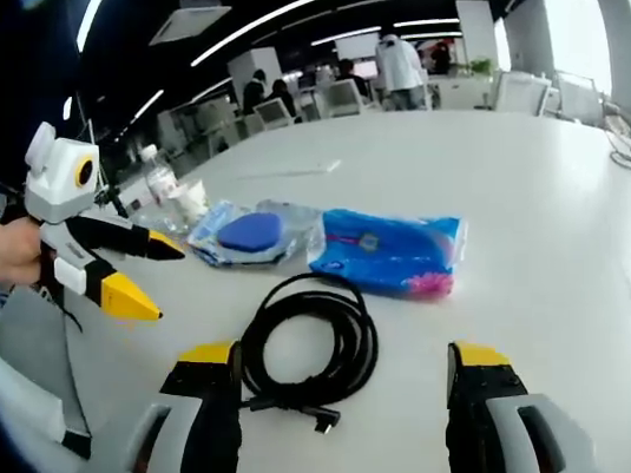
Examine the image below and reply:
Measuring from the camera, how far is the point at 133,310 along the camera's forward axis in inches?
5.34

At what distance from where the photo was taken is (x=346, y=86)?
7.385 feet

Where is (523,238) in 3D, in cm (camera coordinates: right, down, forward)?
(21.4, 0.3, 19.4)

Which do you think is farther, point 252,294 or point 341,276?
point 252,294

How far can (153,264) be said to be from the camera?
0.369m

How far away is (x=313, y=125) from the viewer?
958mm

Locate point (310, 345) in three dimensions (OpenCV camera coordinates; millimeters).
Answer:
(-5, 85, 182)

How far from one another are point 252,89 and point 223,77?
2.366 metres

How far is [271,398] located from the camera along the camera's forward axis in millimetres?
138

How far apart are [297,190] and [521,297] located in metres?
0.371

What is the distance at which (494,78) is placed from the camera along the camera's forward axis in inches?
76.33

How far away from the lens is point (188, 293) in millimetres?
278

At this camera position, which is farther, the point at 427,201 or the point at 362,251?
the point at 427,201

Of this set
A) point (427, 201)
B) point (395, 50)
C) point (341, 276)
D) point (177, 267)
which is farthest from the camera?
point (395, 50)

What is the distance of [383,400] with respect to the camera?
130mm

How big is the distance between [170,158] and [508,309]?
18.297ft

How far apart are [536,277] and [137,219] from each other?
3.005 ft
